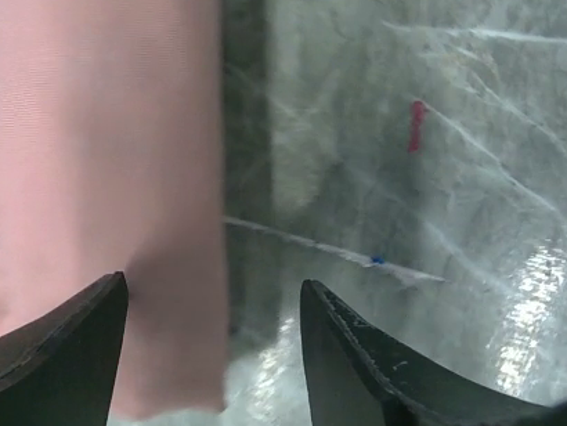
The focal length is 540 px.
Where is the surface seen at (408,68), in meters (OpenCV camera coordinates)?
(0.040, -0.047, 0.181)

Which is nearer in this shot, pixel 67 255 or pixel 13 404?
pixel 13 404

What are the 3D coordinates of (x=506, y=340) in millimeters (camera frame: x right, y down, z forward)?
(72, 42, 182)

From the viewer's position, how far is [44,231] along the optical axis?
170 millimetres

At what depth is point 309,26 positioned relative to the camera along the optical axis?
0.615ft

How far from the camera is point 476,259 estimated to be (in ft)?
0.595

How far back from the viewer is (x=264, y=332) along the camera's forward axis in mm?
202

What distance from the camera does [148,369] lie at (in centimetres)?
16.9

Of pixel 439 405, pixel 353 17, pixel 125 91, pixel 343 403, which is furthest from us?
pixel 353 17

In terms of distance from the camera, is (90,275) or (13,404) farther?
(90,275)

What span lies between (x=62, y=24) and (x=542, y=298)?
170 millimetres

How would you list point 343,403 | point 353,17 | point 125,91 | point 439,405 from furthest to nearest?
point 353,17 → point 125,91 → point 343,403 → point 439,405

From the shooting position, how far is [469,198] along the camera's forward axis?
180 mm

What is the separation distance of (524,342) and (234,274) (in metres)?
0.101

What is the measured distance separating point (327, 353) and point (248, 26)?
0.127m

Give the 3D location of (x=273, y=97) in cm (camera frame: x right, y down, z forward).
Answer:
(-0.4, -4.1, 19.3)

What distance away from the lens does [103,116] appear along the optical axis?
0.522 feet

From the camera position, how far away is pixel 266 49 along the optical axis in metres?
0.192

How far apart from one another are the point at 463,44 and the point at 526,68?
0.020 meters

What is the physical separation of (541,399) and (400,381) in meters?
0.124

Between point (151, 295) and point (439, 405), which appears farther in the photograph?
point (151, 295)

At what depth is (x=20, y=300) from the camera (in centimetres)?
18.0

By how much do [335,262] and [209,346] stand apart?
5.3cm
